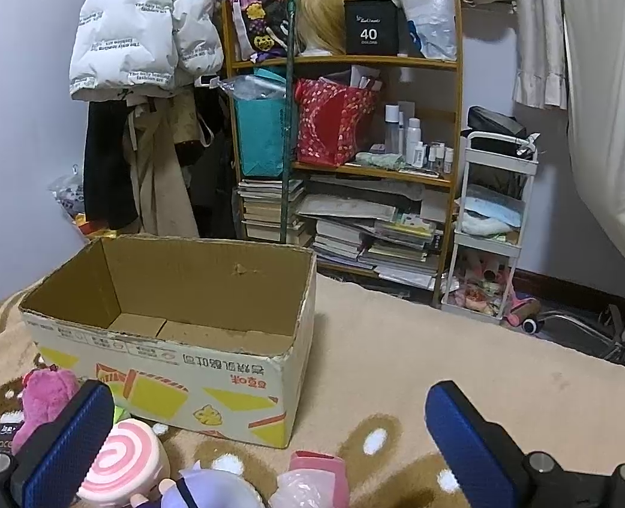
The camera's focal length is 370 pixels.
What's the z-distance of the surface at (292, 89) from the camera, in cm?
98.4 cm.
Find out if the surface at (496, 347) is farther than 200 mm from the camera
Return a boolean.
True
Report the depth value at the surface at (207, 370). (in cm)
Maybe 23.5 cm.
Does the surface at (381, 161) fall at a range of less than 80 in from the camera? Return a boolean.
True
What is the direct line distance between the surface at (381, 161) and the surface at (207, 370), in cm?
My estimate is 90.2 cm.
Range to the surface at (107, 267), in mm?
It's 378 mm away.
